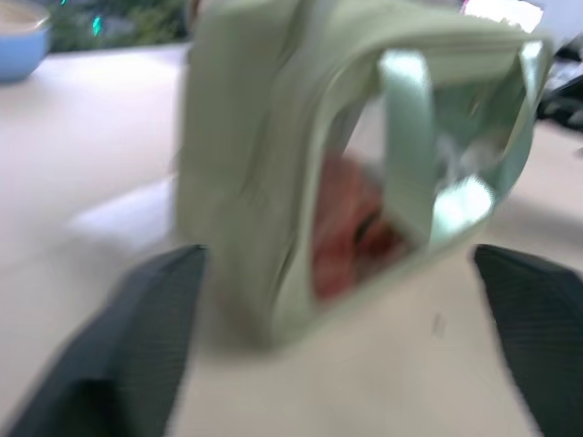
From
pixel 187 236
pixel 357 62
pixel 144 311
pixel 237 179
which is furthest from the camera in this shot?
pixel 187 236

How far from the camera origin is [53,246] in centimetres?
24.6

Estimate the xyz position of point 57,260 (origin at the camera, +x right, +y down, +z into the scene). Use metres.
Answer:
(-0.138, 0.025, 0.237)

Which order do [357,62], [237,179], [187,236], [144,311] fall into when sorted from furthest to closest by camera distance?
[187,236]
[237,179]
[357,62]
[144,311]

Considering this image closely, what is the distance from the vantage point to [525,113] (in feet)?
0.750

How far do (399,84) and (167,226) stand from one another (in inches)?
7.46

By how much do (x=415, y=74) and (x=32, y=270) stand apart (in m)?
0.224

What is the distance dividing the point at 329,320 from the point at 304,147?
0.108 m

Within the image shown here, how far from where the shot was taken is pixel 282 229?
16.9 cm

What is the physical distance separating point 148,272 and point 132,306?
1.0 centimetres

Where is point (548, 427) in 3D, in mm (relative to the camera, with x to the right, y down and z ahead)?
(47, 39, 71)

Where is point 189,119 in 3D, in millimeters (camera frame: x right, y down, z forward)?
(-50, -48, 198)

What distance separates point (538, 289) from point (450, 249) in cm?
22.8

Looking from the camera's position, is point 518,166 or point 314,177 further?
point 518,166

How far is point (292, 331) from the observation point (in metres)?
0.197

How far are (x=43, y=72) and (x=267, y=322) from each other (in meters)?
0.477

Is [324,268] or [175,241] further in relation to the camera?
[175,241]

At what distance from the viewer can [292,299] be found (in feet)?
0.596

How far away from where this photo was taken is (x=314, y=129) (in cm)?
14.7

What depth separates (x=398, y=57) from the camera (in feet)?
0.483

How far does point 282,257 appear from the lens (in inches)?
6.57

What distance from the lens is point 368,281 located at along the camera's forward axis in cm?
22.9

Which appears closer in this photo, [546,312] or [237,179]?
[546,312]
